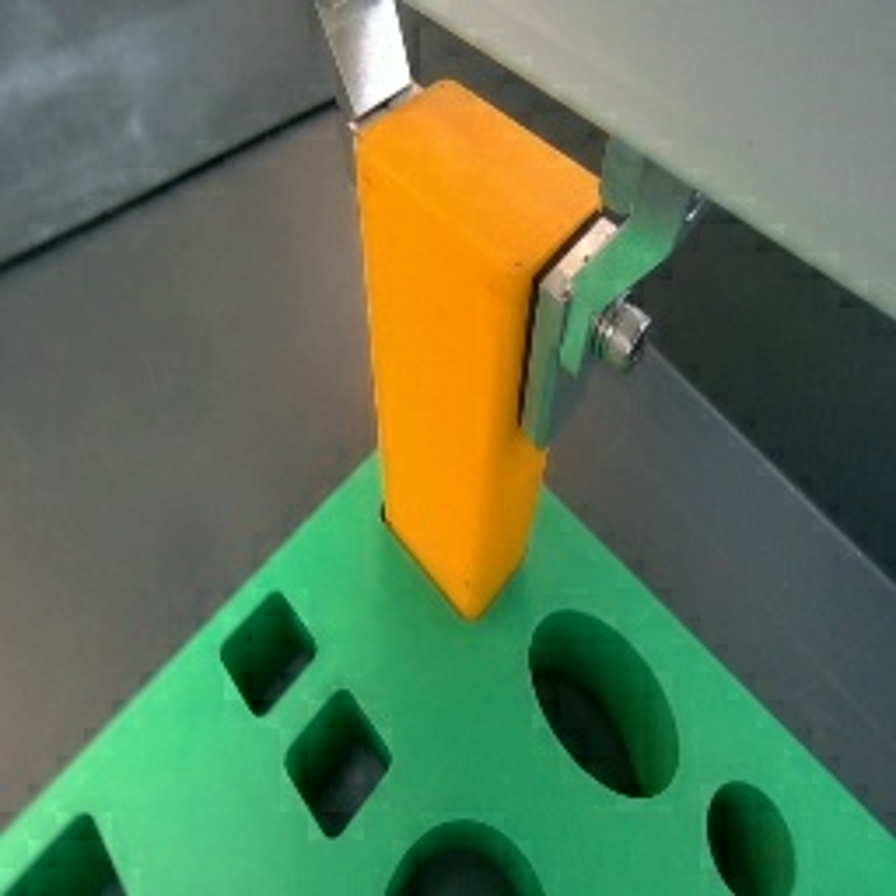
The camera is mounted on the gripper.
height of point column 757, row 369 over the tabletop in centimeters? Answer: 2.7
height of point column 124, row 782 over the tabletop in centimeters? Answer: 5.0
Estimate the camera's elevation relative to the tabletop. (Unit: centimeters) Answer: 24.0
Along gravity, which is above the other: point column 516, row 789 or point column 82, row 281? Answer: point column 516, row 789
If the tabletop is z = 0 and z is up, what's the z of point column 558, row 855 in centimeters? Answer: 5.0
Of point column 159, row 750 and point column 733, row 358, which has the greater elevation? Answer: point column 159, row 750
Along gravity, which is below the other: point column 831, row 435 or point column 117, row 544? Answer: point column 117, row 544
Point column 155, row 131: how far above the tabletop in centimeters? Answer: 2.2
